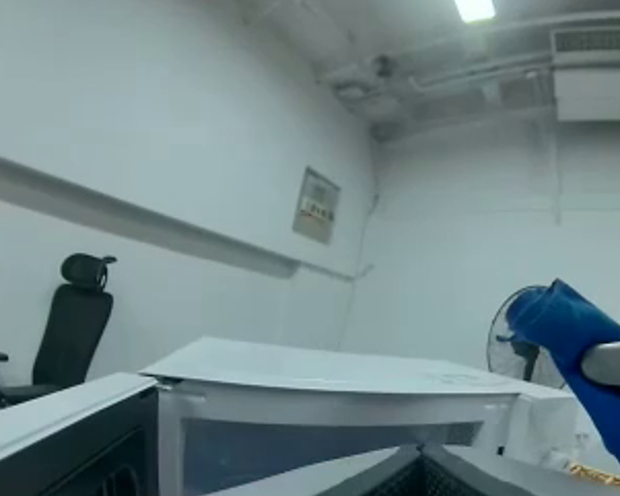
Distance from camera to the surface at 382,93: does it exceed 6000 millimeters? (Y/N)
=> N
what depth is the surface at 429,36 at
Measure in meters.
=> Approximately 2.120 meters
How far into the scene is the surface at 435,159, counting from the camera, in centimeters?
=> Approximately 282.0 centimeters
